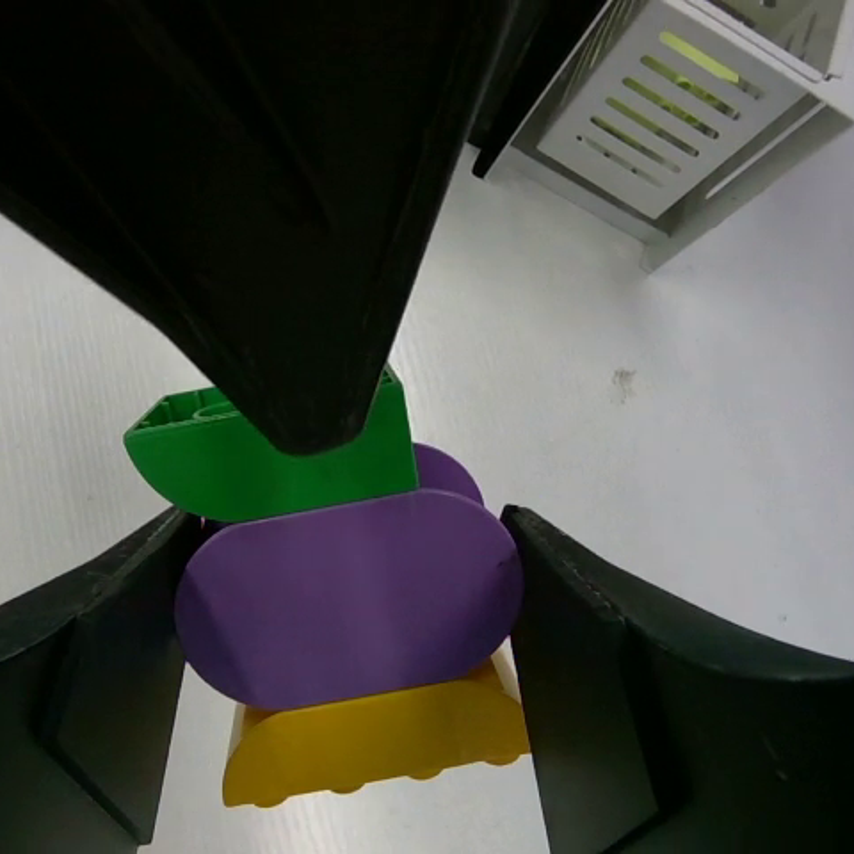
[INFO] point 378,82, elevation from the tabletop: 253 mm.
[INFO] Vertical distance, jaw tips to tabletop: 155 mm.
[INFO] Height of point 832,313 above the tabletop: 0 mm.
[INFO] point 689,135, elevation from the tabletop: 79 mm.
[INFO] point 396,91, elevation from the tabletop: 253 mm.
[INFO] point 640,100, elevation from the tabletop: 82 mm.
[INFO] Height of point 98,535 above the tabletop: 0 mm.
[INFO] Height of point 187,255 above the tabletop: 232 mm.
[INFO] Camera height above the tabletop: 301 mm.
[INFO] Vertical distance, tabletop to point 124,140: 245 mm.
